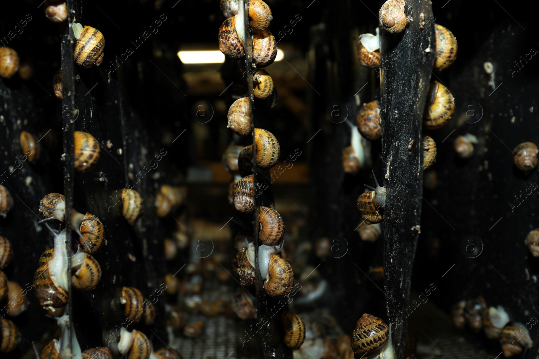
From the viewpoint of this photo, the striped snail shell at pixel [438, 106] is 36.1 centimetres away.
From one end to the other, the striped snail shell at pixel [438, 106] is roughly 3.0 centimetres.
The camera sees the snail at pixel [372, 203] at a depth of 36.7 centimetres.
